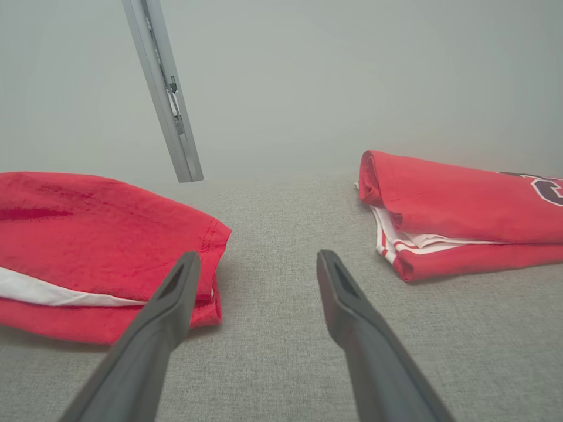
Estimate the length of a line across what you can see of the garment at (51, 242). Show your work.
Real size ≈ 12.1 cm
Opposite edges: (42, 334), (59, 174)
Apparent size = √((59 - 42)² + (334 - 174)²) = 161 px
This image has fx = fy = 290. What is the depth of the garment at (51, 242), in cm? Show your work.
Depth = focal length · real size / apparent size = 290 · 12.1 / 161 = 21.8 cm
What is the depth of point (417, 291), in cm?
20.8
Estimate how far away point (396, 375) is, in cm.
6.1
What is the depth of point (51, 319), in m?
0.199
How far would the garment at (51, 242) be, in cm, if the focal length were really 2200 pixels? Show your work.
Depth = focal length · real size / apparent size = 2200 · 12.1 / 161 = 165.3 cm
